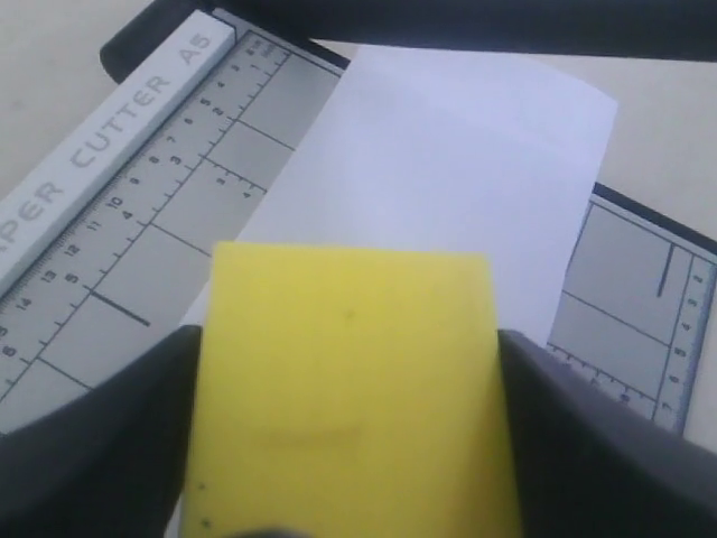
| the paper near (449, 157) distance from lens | 21.7 centimetres. |
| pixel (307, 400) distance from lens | 8.5 centimetres. |
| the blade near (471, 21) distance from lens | 18.4 centimetres. |
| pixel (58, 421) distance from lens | 8.1 centimetres. |
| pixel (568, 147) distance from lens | 22.8 centimetres. |
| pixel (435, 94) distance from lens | 23.1 centimetres. |
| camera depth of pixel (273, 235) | 19.2 centimetres. |
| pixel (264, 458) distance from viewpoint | 6.7 centimetres. |
